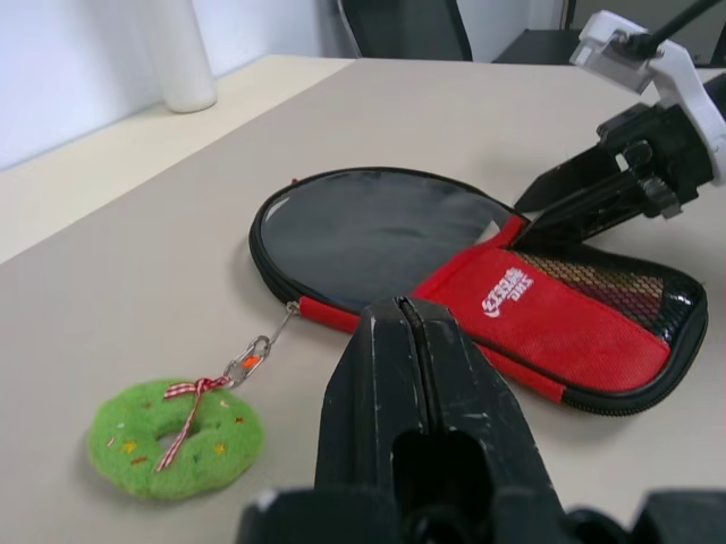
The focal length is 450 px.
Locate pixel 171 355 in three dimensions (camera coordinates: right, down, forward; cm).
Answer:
(-10.6, 4.5, 24.8)

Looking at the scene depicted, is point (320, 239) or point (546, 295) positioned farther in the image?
point (320, 239)

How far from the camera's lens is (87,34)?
55.8 centimetres

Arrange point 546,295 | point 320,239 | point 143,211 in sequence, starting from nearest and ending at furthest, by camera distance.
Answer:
point 546,295 < point 320,239 < point 143,211

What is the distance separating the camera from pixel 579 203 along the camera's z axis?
253 mm

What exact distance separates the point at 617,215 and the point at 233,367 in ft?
0.750

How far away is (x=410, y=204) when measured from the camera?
33.9cm

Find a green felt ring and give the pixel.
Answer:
[177, 436]

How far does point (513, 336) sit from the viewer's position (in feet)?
0.706

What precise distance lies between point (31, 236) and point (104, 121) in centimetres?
28.0

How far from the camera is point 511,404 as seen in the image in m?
0.066

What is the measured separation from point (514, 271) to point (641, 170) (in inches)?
3.50

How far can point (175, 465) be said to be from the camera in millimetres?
189

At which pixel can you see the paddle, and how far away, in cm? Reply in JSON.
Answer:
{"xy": [370, 232], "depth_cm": 31.5}

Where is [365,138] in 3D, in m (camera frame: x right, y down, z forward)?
(0.004, -0.141, 0.466)

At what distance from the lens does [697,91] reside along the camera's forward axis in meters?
0.216

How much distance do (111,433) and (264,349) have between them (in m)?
0.081

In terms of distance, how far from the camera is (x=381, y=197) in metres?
0.352

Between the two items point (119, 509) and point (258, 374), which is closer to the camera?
point (119, 509)
